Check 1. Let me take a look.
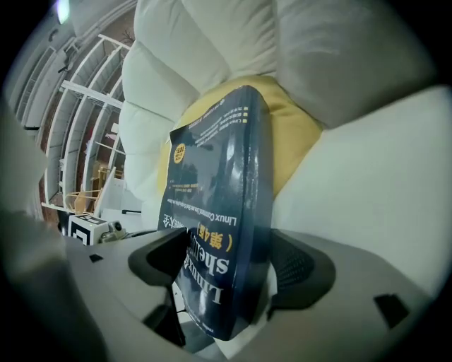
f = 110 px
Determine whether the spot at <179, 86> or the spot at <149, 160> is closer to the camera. the spot at <179, 86>
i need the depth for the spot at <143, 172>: 11.8 inches
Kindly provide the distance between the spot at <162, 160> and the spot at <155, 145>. 3.1 inches
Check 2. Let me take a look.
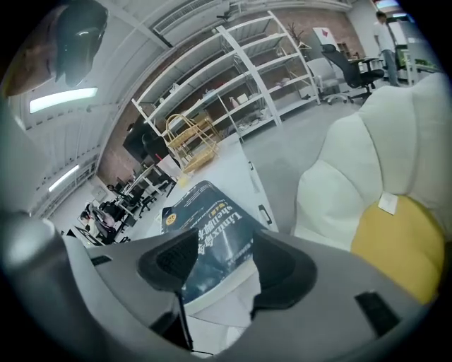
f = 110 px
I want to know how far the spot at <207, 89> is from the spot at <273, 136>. 64.3 inches
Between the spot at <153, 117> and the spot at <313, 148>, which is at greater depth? the spot at <153, 117>
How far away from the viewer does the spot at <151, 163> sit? 104.1 inches
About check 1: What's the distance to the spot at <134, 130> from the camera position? 11.0 inches
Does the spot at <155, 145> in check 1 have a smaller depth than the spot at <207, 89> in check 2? yes
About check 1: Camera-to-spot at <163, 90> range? 9.1 inches
